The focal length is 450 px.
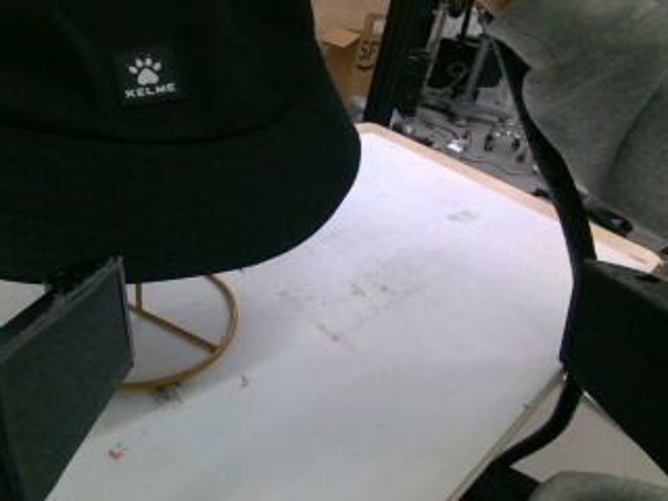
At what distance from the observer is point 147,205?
204 mm

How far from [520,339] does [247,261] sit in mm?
331

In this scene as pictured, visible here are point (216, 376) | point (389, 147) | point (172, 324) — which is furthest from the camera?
point (389, 147)

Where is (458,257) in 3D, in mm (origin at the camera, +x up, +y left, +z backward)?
(-9, -148, -558)

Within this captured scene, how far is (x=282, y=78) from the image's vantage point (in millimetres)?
253

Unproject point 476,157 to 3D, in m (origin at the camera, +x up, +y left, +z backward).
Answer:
(0.600, -0.916, -2.999)

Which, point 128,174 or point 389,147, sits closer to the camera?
point 128,174

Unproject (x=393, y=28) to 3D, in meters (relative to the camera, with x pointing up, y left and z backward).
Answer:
(0.817, -0.215, -1.679)

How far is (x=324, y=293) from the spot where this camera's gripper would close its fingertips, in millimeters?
333

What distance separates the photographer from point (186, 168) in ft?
0.71

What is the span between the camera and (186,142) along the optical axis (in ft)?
0.72

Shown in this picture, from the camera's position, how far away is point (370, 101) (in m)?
1.77

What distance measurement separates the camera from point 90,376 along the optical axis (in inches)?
2.80

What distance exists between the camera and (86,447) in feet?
0.87

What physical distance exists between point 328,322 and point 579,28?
278mm

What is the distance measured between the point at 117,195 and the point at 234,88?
83 mm

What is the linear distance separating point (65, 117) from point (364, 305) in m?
0.31

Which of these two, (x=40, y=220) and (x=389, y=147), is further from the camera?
(x=389, y=147)

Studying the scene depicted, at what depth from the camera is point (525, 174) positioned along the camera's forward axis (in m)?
2.93

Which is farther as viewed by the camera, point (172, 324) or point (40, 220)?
point (172, 324)

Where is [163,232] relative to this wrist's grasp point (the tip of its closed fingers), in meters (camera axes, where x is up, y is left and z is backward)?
(0.016, 0.080, -0.090)

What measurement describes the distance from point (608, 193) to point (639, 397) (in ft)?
0.83

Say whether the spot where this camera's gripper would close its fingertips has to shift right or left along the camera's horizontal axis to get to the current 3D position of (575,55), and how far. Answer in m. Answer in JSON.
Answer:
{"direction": "right", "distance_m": 0.135}

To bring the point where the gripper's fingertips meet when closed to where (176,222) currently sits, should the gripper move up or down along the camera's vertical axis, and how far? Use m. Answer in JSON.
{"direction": "up", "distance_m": 0.021}

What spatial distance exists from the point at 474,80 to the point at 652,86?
11.941 ft

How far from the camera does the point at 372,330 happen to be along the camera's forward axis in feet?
1.36

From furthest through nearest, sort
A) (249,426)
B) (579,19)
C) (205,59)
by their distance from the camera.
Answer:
(249,426) → (579,19) → (205,59)
